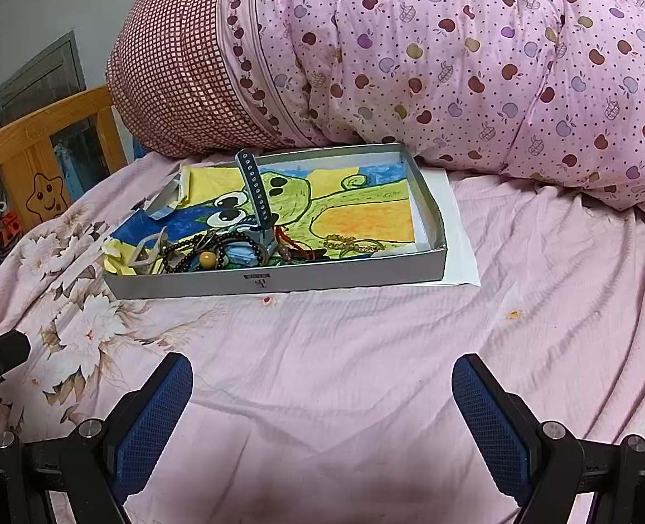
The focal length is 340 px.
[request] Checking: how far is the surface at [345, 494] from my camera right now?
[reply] About 6.2 inches
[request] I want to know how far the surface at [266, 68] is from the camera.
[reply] About 16.2 inches
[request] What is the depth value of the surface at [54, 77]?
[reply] About 41.0 inches
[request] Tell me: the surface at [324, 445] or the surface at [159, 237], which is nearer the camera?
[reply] The surface at [324, 445]
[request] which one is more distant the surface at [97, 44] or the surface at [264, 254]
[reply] The surface at [97, 44]
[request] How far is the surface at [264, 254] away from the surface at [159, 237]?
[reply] About 5.5 inches
